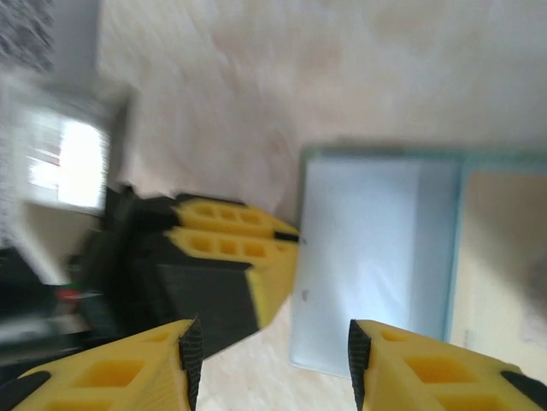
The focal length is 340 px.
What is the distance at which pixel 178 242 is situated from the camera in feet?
0.463

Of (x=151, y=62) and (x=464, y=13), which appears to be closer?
(x=464, y=13)

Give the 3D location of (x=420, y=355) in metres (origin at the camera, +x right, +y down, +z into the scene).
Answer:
(0.031, 0.031, 0.070)

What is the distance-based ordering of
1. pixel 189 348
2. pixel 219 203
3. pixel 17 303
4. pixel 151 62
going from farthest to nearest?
pixel 151 62
pixel 219 203
pixel 17 303
pixel 189 348

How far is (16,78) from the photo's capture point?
0.331ft

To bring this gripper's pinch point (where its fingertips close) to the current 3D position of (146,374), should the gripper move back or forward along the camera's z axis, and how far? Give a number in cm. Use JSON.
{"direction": "back", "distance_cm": 3.0}

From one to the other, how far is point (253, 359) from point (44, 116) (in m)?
0.192

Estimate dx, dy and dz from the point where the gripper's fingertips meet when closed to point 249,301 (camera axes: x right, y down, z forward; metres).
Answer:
(-0.011, 0.004, 0.048)

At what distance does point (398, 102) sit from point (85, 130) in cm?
12.0

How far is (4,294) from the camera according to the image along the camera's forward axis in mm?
137

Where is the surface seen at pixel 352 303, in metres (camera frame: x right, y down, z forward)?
(0.038, 0.045, 0.160)

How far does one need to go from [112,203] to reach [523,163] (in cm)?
17.1

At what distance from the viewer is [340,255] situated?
0.164 metres

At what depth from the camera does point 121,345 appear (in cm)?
7.5

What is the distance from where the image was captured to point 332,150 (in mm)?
168

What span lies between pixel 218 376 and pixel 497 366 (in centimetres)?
24.5

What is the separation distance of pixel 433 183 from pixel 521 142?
0.103 ft

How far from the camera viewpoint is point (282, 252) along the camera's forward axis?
0.156m

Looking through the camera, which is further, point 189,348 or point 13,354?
point 13,354

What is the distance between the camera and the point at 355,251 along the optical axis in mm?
158

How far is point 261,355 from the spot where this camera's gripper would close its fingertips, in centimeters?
14.5

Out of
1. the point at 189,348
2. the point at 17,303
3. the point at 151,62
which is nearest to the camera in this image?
the point at 189,348

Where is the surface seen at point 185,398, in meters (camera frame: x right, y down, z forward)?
(-0.022, 0.047, 0.083)

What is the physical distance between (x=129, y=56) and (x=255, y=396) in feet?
1.146

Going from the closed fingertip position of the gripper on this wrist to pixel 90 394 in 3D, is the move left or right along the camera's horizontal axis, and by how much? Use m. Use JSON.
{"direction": "left", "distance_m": 0.033}

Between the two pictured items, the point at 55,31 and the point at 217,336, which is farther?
the point at 55,31

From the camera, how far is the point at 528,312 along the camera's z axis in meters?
0.112
